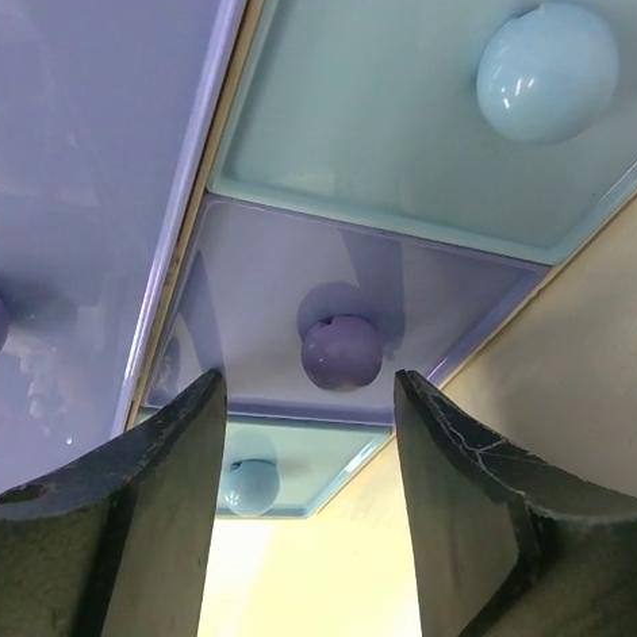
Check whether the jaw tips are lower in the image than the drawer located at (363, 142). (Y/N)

Y

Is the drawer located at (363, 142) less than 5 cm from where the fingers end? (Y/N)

N

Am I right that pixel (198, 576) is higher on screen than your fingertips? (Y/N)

N

